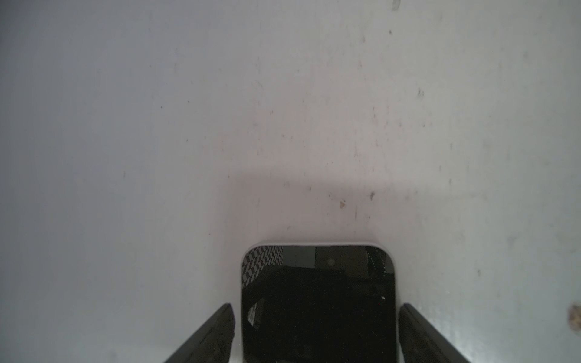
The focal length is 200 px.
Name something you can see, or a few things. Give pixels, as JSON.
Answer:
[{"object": "dark phone", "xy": [317, 314]}]

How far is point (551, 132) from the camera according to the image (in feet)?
0.308

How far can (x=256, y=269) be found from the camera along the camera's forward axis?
0.313ft

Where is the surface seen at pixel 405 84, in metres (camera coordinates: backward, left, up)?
(-0.102, -0.047, 0.053)

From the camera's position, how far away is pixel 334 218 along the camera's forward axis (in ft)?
0.337

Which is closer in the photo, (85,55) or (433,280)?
(433,280)

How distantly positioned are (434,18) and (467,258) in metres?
0.111

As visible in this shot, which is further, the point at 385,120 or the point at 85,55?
the point at 85,55

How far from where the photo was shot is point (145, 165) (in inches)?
4.56

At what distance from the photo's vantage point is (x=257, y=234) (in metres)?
0.107

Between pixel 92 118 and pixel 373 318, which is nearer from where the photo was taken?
pixel 373 318

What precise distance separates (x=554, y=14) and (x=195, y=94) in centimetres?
18.2

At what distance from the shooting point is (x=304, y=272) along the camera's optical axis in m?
0.093

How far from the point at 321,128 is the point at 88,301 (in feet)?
0.528

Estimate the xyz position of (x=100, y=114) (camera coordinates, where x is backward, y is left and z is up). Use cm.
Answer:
(-12.0, 12.5, 4.6)

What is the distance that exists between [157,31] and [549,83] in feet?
0.677

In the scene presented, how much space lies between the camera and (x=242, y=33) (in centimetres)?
11.3

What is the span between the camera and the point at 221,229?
0.358 ft
